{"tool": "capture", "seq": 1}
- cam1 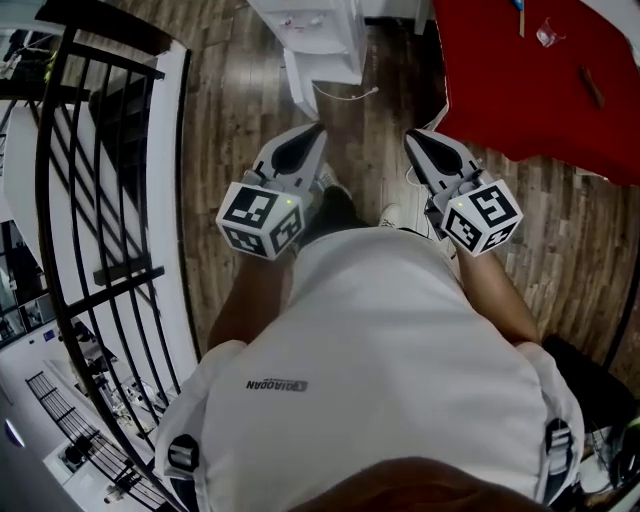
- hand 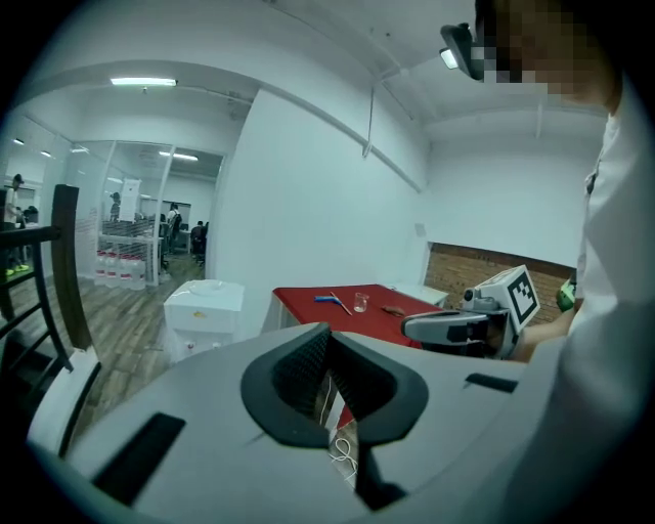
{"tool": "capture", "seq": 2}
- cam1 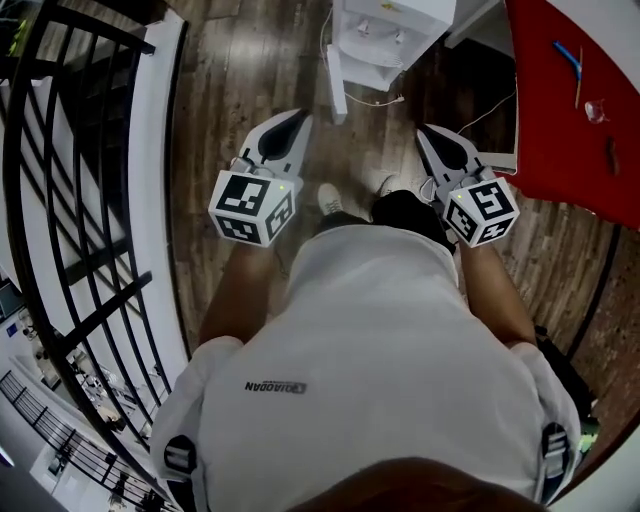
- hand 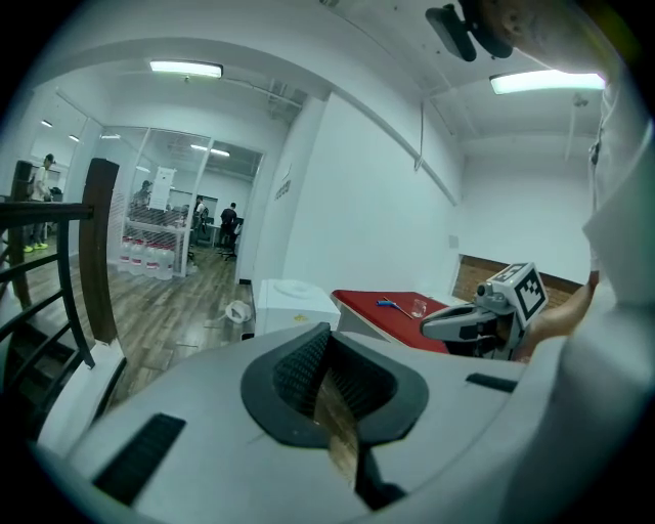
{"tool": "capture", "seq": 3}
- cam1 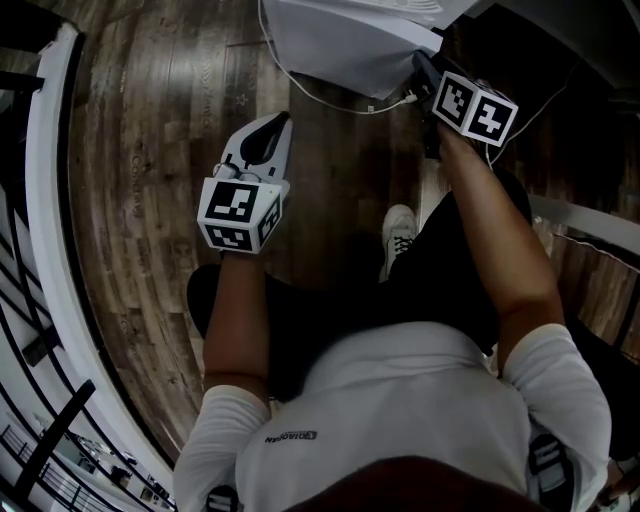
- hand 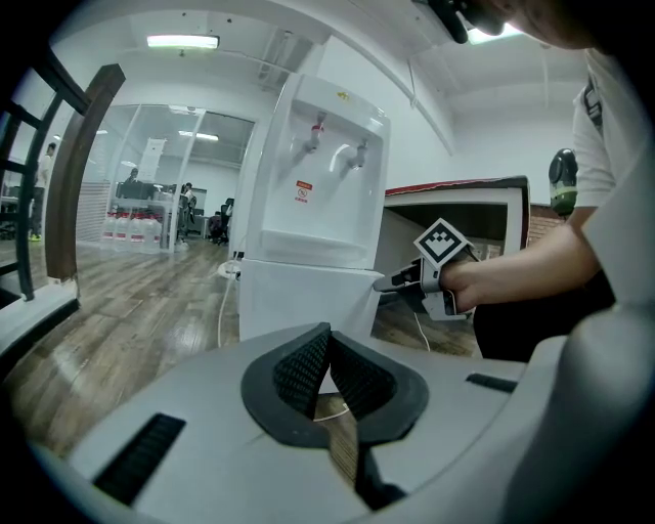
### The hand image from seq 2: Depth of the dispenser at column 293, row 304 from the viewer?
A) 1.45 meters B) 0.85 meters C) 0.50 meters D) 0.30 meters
C

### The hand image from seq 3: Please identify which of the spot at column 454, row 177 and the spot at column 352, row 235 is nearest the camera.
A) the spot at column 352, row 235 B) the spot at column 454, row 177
A

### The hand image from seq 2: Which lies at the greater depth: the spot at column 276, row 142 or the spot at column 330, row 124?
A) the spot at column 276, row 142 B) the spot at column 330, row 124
A

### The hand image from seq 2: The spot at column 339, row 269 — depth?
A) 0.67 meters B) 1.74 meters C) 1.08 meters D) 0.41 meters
C

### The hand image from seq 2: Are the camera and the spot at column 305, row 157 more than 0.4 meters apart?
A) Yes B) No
A

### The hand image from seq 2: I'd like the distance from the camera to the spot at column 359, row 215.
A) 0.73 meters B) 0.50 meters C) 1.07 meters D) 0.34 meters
C

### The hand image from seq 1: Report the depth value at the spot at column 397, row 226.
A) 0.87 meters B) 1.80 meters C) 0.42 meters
B

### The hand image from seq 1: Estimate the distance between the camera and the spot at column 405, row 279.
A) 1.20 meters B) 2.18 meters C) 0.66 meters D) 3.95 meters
B

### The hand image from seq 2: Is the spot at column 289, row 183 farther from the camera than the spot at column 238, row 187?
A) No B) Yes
A

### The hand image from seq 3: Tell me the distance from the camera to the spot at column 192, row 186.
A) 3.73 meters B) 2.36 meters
A

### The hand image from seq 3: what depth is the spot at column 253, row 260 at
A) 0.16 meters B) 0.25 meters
B

